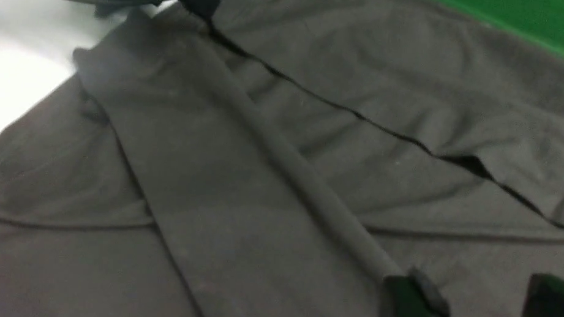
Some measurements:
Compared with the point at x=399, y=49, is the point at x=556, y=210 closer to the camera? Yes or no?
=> yes
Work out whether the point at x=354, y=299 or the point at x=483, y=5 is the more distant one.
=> the point at x=483, y=5
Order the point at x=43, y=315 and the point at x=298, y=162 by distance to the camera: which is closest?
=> the point at x=43, y=315
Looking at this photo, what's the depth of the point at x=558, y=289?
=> about 100 mm
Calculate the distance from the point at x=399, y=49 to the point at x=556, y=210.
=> about 200 mm
